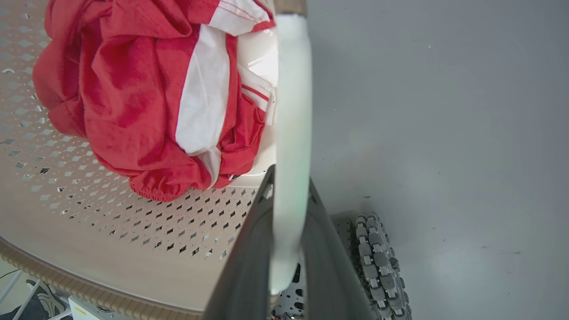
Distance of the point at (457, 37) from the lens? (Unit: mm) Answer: 188
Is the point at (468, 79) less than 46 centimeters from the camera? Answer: yes
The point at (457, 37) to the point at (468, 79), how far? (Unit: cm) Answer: 3.9
